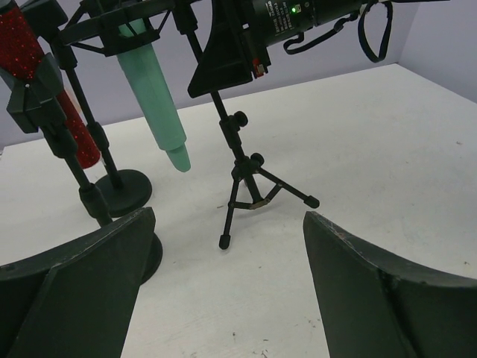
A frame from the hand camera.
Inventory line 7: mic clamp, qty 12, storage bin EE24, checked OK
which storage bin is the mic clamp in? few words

Bin EE24

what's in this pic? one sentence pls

Black stands, one with tripod legs and others with round bases, are on a white surface, with a teal tapered object and a sparkly red one held at the left and dark gripper fingers in front.

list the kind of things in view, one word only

Stands

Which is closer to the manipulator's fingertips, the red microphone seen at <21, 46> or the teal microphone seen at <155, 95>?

the teal microphone

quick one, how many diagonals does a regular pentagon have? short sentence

A regular pentagon has five diagonals.

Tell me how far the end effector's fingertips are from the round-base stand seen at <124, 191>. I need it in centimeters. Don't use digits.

forty-two centimetres

